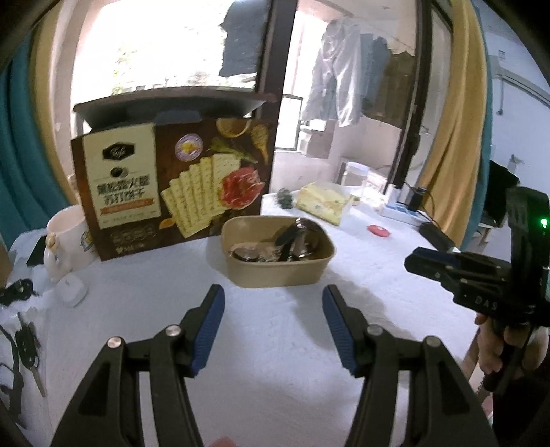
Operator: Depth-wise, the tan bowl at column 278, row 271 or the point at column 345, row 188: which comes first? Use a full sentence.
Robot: Of the tan bowl at column 278, row 271 and the point at column 345, row 188, nearest the camera position is the tan bowl at column 278, row 271.
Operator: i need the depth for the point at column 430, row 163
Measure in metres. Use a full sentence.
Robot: Along the camera's viewing axis, the point at column 430, row 163 is 0.820 m out.
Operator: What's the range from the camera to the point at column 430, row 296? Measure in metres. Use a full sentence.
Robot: The depth of the point at column 430, row 296 is 0.302 m.
